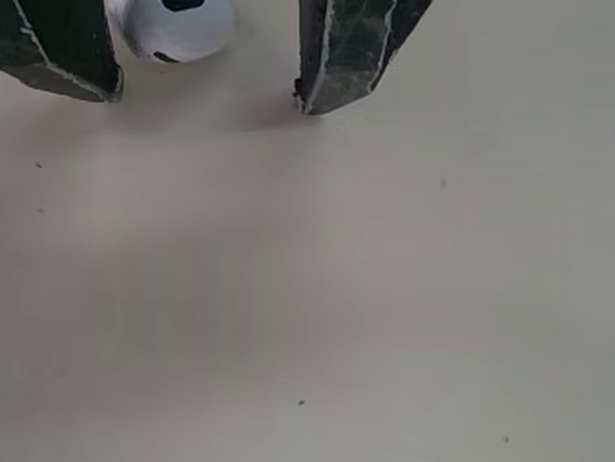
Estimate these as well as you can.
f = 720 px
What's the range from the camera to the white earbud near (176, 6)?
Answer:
Approximately 3.9 inches.
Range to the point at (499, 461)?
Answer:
Approximately 3.6 inches.
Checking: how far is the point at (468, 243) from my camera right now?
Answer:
Approximately 4.0 inches.
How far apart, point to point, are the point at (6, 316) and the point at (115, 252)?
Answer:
Approximately 0.6 inches.
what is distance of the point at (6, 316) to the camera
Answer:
Approximately 3.6 inches.
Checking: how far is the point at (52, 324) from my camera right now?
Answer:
Approximately 3.7 inches.
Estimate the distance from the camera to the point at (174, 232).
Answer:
Approximately 3.9 inches.
